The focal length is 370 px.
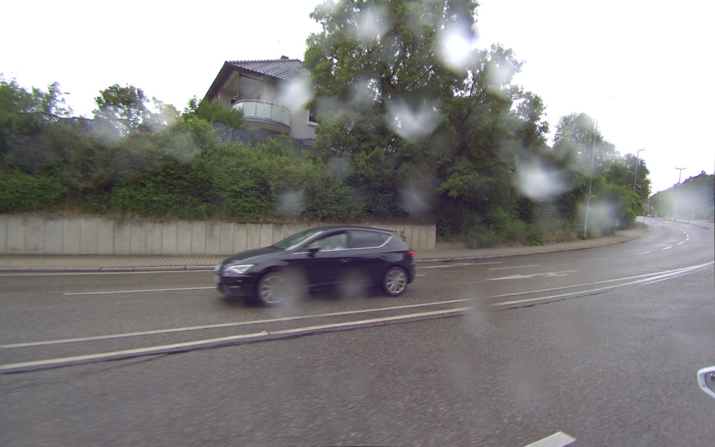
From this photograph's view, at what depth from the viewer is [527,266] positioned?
13.5 meters

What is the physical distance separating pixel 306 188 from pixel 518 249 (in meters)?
12.0

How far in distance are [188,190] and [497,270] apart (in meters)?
11.3

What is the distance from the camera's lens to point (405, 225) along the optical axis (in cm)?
1796

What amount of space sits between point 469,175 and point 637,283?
8395 mm

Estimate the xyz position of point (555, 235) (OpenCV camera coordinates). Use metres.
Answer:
(13.56, 0.63, 25.50)

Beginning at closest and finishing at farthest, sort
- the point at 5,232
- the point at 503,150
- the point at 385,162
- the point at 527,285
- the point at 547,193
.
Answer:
1. the point at 527,285
2. the point at 5,232
3. the point at 385,162
4. the point at 503,150
5. the point at 547,193

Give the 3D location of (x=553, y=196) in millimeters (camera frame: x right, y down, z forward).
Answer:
(14700, -2197, 27831)

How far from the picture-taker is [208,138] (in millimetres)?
17238

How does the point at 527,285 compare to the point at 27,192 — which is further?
the point at 27,192

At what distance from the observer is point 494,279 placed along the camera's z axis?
34.0 feet

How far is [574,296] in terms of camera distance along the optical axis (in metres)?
7.84

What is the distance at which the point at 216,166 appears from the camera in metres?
14.6

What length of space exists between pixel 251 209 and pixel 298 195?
1938mm

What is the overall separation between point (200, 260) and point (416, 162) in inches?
385

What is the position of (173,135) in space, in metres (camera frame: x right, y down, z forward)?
(-7.09, -3.29, 13.91)

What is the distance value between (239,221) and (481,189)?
38.6 feet

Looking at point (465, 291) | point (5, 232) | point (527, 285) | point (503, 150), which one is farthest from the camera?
point (503, 150)

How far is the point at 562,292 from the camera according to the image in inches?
326

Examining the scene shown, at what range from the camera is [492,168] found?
58.2 ft

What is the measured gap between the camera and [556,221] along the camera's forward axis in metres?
26.3

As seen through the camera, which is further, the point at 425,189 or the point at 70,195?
the point at 425,189
